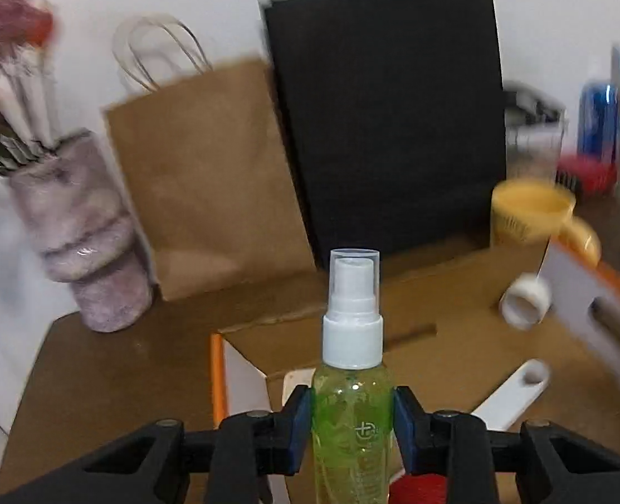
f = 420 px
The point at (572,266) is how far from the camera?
33.1 cm
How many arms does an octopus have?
Eight arms
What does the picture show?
A black gripper with a spray bottle of green liquid is over an open box on a brown table, with a brown paper bag, a large black bag or panel, a vase and a yellow mug behind it.
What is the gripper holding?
It is holding a clear spray bottle of green liquid with a white top.
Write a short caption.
A robot gripper holds a small green spray bottle above an open cardboard box.
